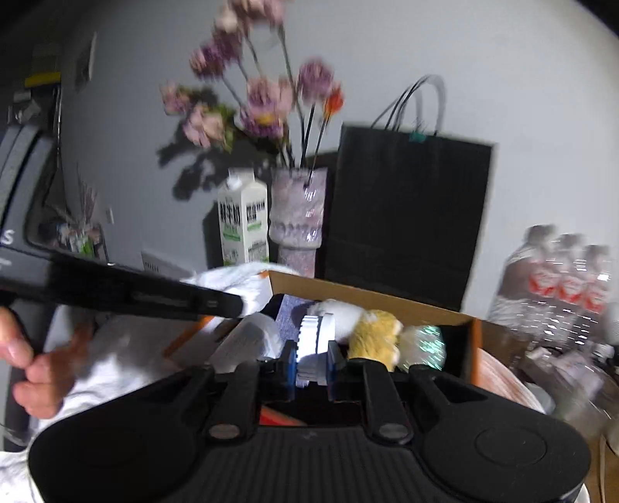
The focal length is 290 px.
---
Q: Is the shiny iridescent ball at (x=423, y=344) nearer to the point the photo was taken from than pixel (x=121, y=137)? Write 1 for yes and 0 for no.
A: 1
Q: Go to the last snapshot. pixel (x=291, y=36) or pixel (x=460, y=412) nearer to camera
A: Pixel (x=460, y=412)
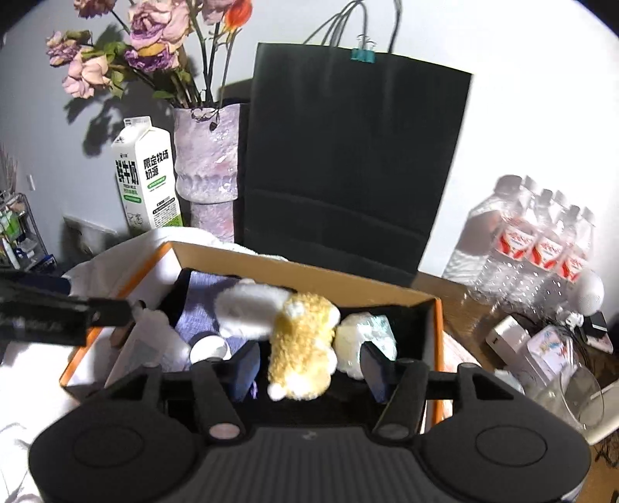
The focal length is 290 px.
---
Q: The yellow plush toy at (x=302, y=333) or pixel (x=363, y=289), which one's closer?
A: The yellow plush toy at (x=302, y=333)
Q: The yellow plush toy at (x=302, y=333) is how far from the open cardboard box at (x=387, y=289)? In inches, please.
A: 4.0 inches
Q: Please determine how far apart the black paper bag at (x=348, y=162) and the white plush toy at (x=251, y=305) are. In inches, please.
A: 7.6 inches
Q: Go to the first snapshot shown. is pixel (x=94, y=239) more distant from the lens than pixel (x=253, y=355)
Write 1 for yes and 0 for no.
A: 1
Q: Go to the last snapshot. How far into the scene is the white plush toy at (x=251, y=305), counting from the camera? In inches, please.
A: 10.1 inches
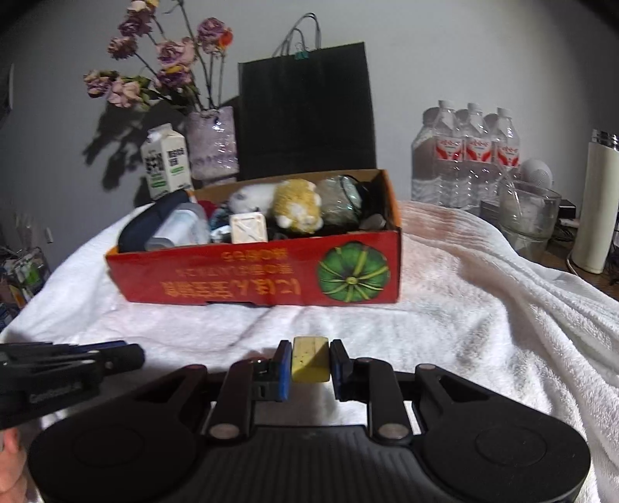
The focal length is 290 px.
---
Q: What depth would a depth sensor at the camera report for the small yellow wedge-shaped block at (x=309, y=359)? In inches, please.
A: 5.0 inches
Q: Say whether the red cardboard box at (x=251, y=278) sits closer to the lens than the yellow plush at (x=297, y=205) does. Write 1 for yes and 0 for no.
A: 1
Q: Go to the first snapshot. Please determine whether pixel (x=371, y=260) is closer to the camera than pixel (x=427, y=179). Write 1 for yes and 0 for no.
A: 0
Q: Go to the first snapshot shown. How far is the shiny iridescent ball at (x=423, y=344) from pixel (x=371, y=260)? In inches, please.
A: 8.0 inches
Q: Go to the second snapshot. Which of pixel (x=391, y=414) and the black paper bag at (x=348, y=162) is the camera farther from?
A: The black paper bag at (x=348, y=162)
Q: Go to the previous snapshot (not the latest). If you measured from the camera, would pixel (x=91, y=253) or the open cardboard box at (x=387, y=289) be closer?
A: The open cardboard box at (x=387, y=289)
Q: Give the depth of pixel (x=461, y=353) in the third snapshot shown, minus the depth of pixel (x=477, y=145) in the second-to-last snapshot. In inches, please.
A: -5.5 inches
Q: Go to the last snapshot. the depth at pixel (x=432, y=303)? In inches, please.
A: 9.1 inches
